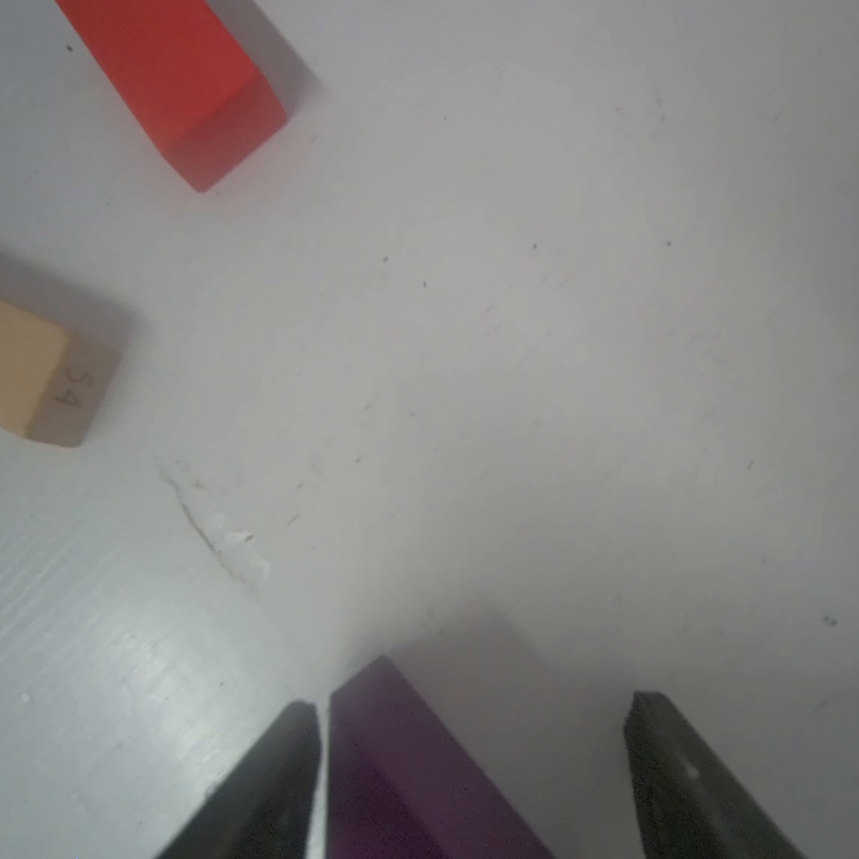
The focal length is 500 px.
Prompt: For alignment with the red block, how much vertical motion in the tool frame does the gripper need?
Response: up: 10.1 centimeters

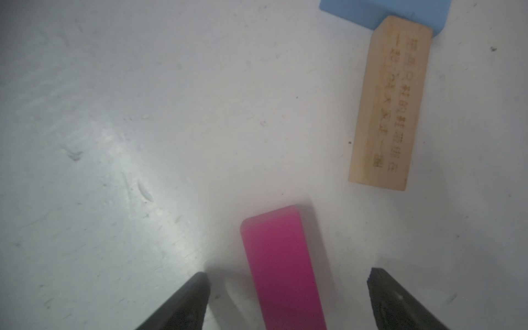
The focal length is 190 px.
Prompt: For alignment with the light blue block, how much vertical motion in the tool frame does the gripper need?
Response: up: 11.0 centimeters

